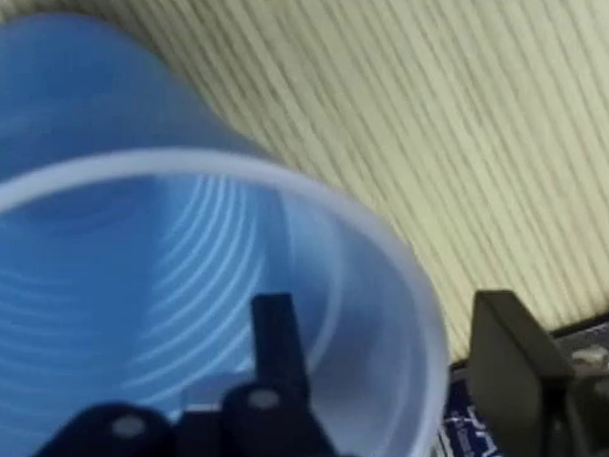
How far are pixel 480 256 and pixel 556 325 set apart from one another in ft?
0.114

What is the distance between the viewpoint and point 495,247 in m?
0.262

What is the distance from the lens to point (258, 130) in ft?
0.784

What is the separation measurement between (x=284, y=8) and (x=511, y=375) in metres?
0.117

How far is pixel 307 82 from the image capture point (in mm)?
235

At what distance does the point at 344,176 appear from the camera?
0.811ft

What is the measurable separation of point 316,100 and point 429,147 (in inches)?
1.32

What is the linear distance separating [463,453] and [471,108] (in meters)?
0.096

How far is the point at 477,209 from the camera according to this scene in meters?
0.257

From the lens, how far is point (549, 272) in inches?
10.57

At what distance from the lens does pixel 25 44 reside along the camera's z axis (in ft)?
0.632

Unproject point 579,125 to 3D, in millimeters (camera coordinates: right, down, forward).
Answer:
(72, -27, 251)

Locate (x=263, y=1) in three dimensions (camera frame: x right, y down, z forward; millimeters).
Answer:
(-10, -55, 225)

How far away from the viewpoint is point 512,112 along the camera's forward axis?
247 millimetres

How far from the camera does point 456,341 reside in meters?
0.274

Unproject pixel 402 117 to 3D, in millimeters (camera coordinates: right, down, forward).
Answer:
(25, -29, 243)
